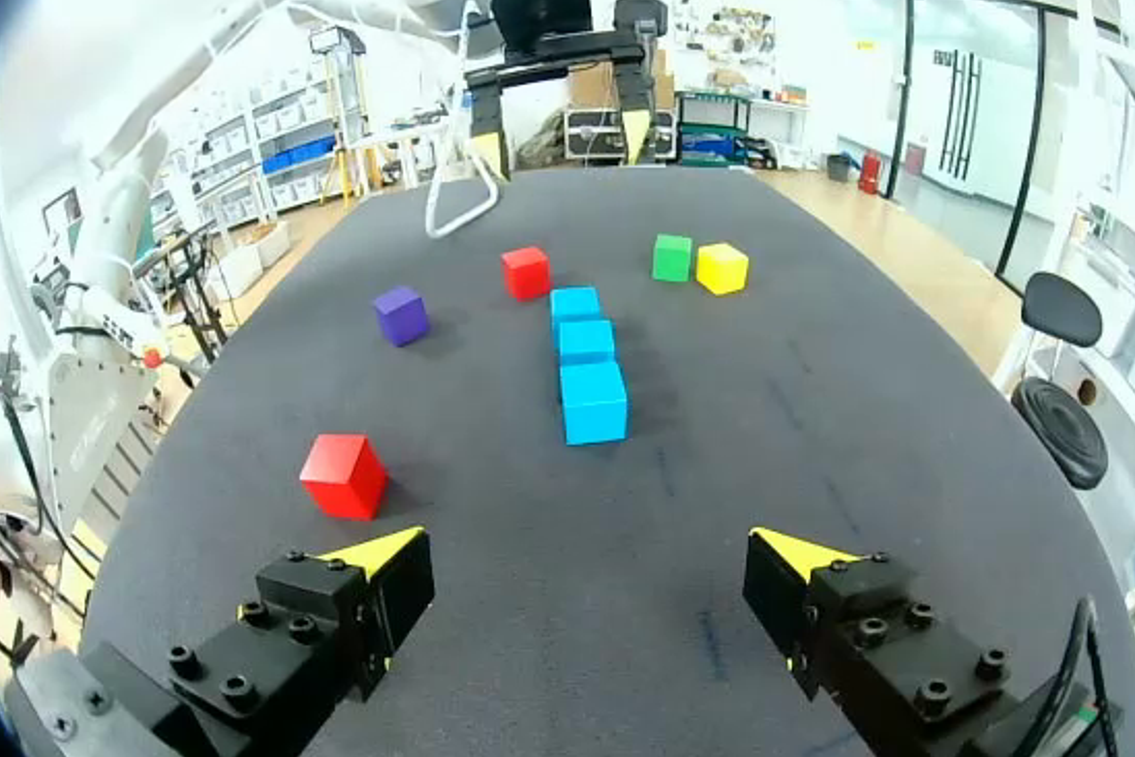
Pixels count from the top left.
Input: If this photo were flipped upside down, would the light-blue cube at [594, 391] appear below the green cube at [670, 263]?
Output: No.
Input: Would the green cube at [670, 263] have to move rightward in the image to sit directly above or below the red cube at [346, 478]?
Output: No.
Input: Imagine showing someone this image flipped left-to-right; which object would they see farther right, the green cube at [670, 263] or the red cube at [346, 478]?
Output: The red cube.
